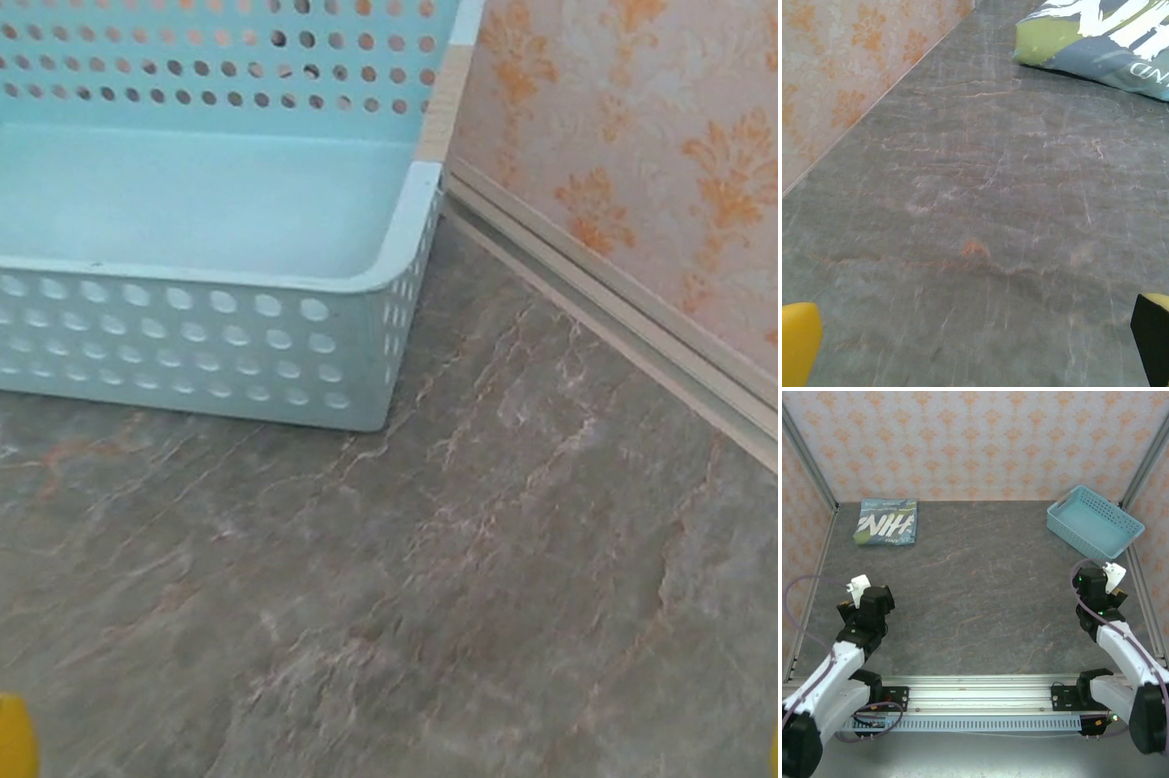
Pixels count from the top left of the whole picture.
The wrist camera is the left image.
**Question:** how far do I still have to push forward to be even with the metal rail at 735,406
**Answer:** Close to 0.196 m.

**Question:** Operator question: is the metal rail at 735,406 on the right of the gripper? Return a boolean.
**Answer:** true

